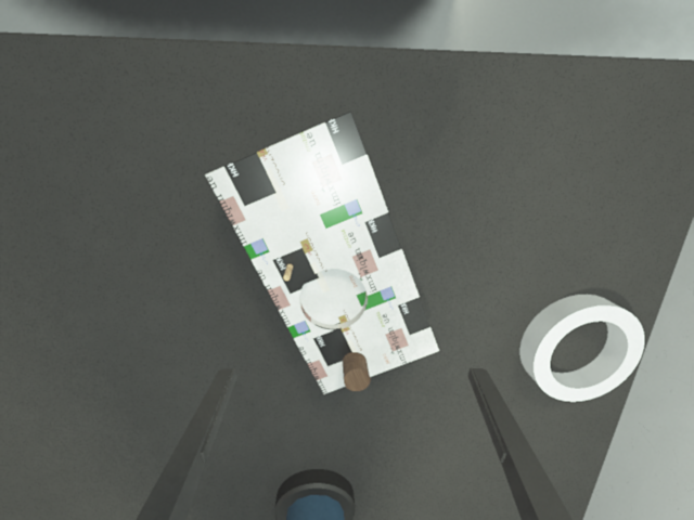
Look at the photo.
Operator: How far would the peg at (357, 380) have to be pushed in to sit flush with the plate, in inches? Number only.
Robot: 1
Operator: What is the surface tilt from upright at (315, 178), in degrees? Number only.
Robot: 90
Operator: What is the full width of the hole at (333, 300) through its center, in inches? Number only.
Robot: 2
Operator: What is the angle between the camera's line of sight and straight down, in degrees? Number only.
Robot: 20
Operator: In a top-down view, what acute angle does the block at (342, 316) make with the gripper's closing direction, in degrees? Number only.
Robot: 68
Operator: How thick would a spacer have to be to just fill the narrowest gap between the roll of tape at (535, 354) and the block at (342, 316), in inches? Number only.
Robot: 4
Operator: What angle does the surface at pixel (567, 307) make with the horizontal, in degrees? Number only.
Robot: 90
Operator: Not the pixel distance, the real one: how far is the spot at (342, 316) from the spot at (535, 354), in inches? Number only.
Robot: 7
